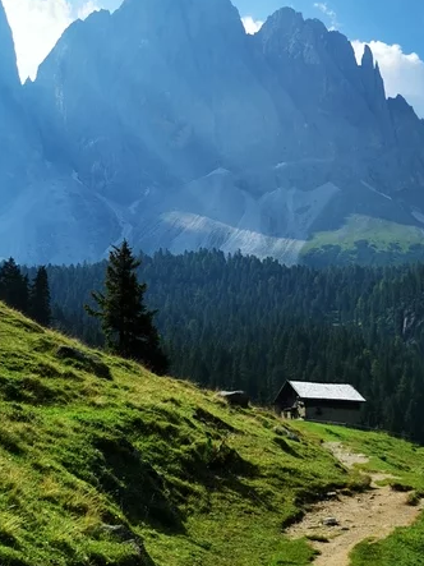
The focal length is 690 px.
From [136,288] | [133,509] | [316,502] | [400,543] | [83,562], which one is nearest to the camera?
[83,562]

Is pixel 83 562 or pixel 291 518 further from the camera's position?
pixel 291 518

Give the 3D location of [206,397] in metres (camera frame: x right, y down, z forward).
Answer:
(-0.40, 7.27, 45.41)

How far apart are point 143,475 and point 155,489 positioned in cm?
56

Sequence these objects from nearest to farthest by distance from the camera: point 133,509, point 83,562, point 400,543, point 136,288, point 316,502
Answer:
point 83,562
point 133,509
point 400,543
point 316,502
point 136,288

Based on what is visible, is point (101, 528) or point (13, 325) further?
point (13, 325)

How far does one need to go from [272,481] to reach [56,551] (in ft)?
55.9

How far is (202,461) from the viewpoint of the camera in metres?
27.9

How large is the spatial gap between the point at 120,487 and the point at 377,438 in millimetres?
50736

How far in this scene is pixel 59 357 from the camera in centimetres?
3283

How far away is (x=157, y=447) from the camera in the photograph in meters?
26.5

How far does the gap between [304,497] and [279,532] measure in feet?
18.1

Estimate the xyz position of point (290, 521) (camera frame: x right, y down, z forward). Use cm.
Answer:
(287, 868, 2660)

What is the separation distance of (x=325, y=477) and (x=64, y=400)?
1449 cm

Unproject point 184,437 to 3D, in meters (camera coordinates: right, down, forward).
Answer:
(-1.14, 6.19, 28.87)

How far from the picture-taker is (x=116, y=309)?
184 ft

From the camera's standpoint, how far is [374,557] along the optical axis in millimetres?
22418

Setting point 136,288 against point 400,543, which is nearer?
point 400,543

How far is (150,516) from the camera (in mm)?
21106

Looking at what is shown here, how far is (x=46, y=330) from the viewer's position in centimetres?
3980

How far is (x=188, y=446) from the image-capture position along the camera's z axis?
28.2 meters

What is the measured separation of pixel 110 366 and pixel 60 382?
9608mm

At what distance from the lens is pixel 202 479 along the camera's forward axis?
2667 cm
